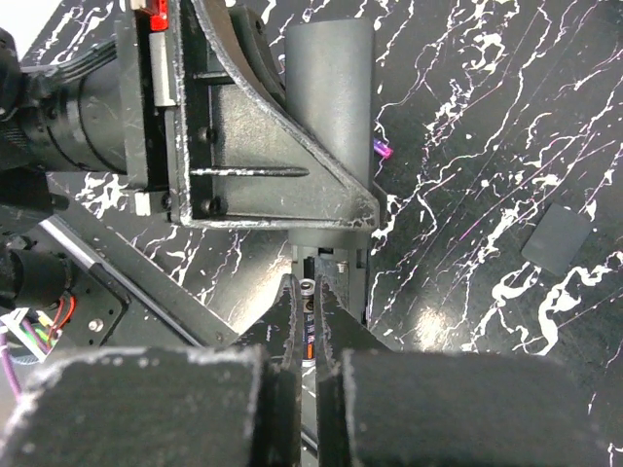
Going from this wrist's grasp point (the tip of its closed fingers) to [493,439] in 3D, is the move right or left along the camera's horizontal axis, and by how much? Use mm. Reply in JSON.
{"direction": "right", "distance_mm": 16}

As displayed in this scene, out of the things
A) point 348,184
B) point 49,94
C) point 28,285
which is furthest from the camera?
point 28,285

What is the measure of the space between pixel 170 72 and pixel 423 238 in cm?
27.2

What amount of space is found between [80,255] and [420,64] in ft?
1.425

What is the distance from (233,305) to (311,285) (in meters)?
0.273

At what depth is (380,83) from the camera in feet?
1.293

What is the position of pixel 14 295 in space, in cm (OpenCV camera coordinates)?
(-29.0, 5.6, 36.3)

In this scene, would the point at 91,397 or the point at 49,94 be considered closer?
the point at 91,397

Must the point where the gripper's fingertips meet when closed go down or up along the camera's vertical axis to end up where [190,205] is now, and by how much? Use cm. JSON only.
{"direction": "up", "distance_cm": 3.3}

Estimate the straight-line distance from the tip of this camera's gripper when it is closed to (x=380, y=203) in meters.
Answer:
0.049

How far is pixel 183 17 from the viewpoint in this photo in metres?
0.146

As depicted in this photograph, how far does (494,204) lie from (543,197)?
0.043 meters

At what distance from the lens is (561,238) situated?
1.079 feet

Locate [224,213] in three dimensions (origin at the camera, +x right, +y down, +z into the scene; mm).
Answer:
(-41, -11, 172)

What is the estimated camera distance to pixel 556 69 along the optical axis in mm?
356

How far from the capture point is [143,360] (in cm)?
3.4

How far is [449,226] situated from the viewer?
0.357m

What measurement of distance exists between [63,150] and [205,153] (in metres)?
0.081

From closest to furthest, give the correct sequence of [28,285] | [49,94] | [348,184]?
[348,184] → [49,94] → [28,285]

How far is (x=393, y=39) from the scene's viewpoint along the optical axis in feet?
1.305

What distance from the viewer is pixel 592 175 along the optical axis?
1.100 feet

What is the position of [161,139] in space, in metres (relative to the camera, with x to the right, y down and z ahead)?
(-0.066, -0.042, 0.161)

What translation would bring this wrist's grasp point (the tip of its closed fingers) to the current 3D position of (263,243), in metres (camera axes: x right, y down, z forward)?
(-0.052, -0.013, 0.247)

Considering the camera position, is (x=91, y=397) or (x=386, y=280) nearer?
(x=91, y=397)

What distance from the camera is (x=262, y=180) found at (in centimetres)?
16.4

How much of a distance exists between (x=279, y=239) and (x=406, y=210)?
130mm

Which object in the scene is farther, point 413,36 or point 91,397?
point 413,36
